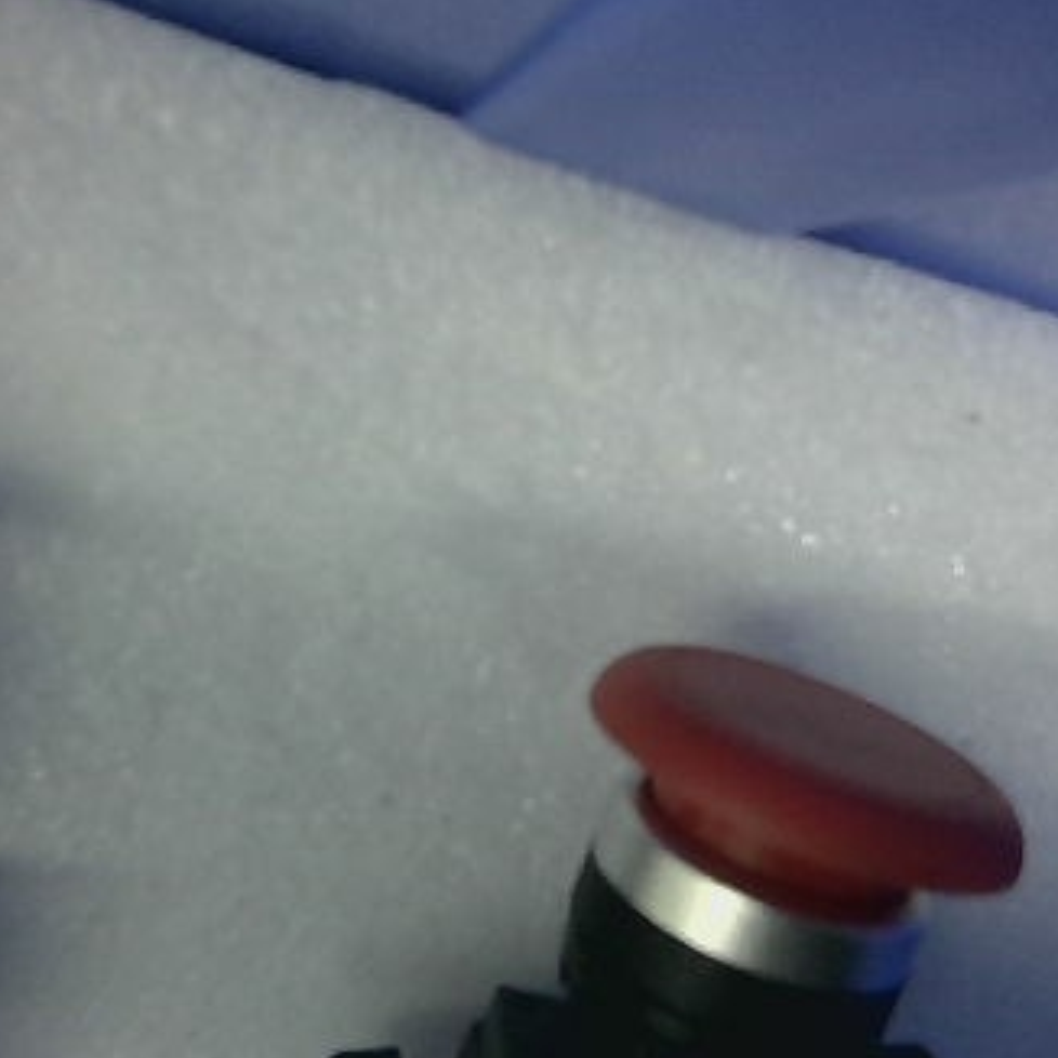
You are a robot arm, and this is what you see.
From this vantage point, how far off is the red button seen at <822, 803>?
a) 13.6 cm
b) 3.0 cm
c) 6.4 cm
a)
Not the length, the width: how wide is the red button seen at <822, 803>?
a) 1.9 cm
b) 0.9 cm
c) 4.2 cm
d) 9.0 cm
c)
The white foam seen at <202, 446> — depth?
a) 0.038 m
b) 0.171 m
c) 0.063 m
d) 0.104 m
b)
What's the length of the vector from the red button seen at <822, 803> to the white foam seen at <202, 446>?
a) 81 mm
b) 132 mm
a)
